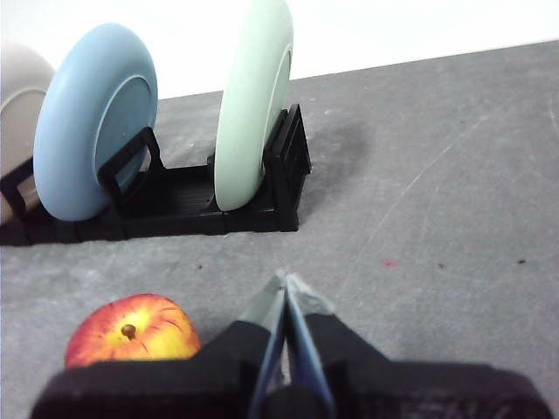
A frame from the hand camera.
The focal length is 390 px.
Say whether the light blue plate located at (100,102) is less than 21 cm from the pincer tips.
No
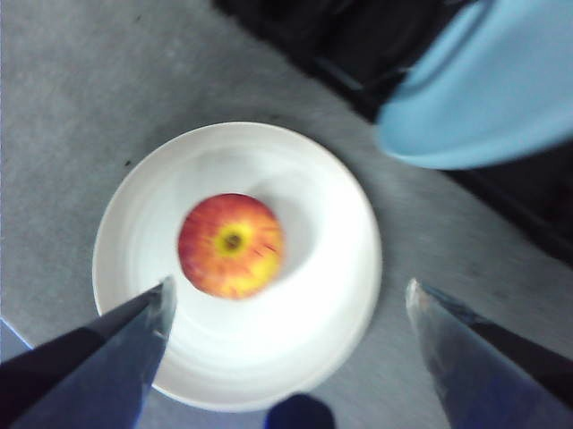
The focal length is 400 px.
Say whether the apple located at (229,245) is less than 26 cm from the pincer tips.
Yes
